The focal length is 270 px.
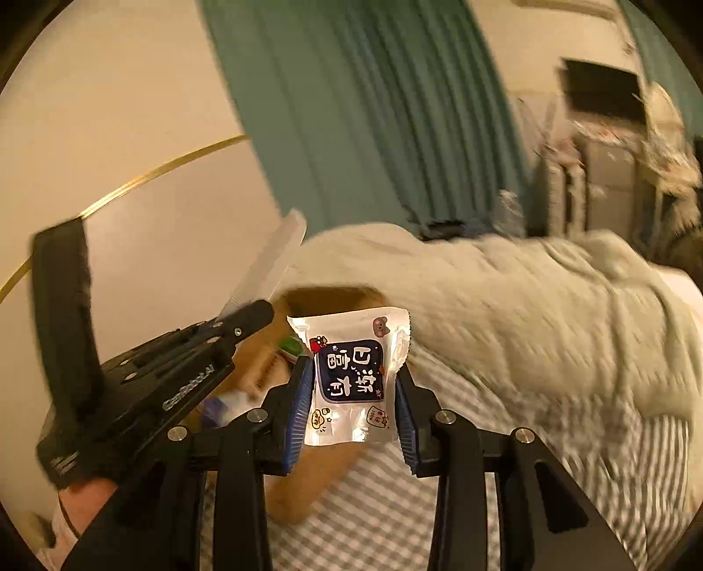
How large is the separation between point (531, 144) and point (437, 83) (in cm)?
82.5

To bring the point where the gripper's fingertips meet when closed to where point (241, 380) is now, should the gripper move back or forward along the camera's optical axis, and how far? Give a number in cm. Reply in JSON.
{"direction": "forward", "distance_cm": 24.0}

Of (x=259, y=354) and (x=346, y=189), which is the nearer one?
(x=259, y=354)

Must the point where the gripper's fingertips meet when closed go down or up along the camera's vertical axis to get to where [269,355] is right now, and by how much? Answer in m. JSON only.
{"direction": "down", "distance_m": 0.064}

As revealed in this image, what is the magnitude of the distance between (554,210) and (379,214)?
120.2cm

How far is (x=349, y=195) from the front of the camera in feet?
4.47

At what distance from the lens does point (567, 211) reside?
1.30m

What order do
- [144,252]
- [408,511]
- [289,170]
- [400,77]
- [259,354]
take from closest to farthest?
[408,511] < [259,354] < [144,252] < [289,170] < [400,77]

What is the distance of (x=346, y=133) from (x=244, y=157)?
2.442 feet

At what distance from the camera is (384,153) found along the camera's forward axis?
160.5cm

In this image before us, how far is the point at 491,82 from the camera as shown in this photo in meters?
1.25

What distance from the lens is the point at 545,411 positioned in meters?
0.30

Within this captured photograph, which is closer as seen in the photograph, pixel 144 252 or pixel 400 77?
pixel 144 252

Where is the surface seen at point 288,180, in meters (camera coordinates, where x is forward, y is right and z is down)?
(1.031, -0.257, -0.471)

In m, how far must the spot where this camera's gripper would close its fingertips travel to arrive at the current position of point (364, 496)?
0.24

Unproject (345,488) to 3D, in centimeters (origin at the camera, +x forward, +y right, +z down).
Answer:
(26.5, -0.6, 23.8)

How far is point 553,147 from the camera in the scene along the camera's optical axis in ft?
4.10

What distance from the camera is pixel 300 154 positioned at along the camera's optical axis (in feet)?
3.50

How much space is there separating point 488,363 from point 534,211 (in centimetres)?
183.7

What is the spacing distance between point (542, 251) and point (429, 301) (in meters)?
0.42

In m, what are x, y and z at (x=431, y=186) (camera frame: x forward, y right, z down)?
(2.006, 0.666, -0.869)

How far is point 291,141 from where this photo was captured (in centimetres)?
101.5

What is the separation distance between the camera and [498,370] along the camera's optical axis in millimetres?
360

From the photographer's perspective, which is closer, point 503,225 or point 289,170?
point 289,170

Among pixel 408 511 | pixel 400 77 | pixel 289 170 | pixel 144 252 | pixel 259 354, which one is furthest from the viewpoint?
pixel 400 77

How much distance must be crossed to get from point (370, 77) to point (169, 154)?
5.075 feet

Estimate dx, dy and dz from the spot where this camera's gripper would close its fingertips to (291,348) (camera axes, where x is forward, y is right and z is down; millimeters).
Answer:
(305, -99, 55)
